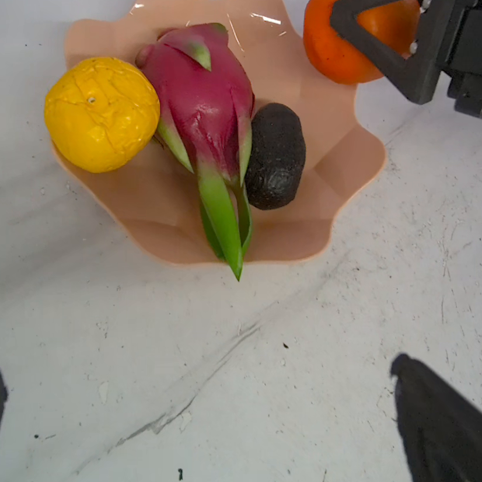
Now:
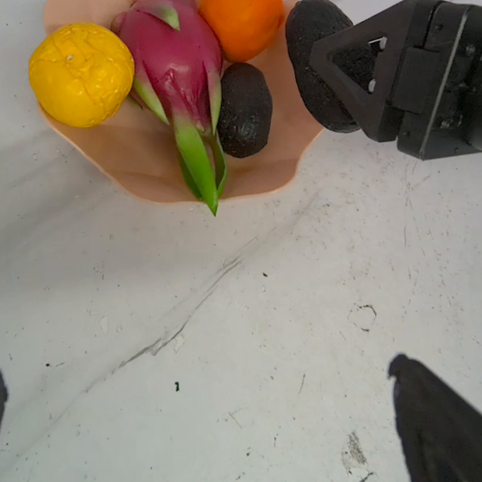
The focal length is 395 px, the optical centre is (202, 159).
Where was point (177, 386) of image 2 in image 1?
[180, 473]
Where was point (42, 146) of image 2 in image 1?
[51, 179]
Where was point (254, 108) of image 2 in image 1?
[285, 158]
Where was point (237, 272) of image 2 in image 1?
[254, 340]
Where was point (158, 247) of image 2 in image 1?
[169, 304]
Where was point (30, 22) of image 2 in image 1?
[50, 44]
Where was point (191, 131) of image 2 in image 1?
[216, 181]
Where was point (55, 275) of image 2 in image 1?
[54, 329]
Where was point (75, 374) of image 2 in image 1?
[66, 450]
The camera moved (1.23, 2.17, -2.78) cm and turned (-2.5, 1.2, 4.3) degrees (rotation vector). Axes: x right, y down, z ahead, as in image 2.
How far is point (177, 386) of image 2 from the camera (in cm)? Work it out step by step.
In image 1: (180, 473)
Lens distortion: small, but non-square pixels can throw off triangulation
Estimated depth ≈ 27.7 cm
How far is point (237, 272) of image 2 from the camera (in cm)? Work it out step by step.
In image 1: (254, 340)
Lens distortion: small, but non-square pixels can throw off triangulation
Estimated depth ≈ 31.9 cm
